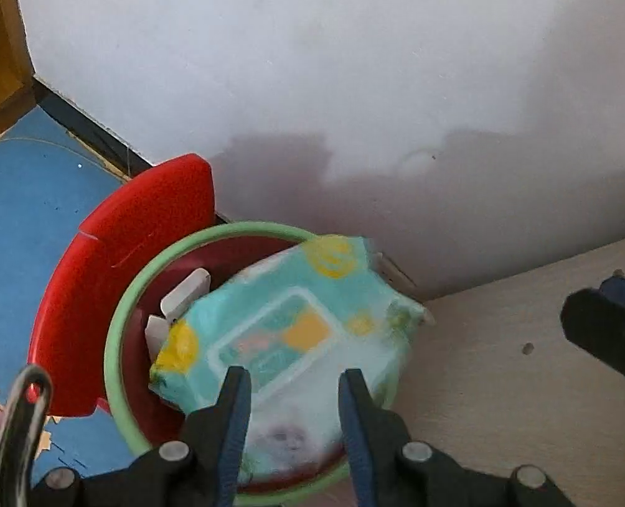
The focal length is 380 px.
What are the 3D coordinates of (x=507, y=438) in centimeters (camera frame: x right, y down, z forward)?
(16.1, 14.6, 25.4)

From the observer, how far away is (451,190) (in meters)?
0.387

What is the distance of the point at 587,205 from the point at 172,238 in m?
0.414

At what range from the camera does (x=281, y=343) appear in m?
0.273

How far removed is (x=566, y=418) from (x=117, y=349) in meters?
0.348

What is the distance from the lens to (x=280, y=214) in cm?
60.4

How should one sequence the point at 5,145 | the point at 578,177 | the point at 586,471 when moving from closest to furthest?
1. the point at 586,471
2. the point at 578,177
3. the point at 5,145

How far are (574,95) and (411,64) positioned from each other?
14.2 cm

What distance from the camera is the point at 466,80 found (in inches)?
11.01

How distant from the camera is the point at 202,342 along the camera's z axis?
0.272 metres

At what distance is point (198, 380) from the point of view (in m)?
0.262

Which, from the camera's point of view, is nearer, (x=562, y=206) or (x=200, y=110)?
(x=562, y=206)

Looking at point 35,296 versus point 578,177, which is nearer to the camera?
point 578,177

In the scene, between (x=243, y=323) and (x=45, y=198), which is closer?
(x=243, y=323)

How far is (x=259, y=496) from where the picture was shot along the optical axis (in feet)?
0.837

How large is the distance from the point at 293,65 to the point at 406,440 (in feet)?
1.206

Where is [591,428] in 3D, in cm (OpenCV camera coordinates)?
(19.7, 11.6, 19.1)

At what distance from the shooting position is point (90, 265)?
280 mm

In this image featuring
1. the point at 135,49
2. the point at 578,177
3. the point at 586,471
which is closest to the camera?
the point at 586,471

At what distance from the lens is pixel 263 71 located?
1.257 ft

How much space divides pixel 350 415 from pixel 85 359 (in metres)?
0.299

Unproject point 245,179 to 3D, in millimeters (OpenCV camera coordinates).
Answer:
(-102, -115, 573)
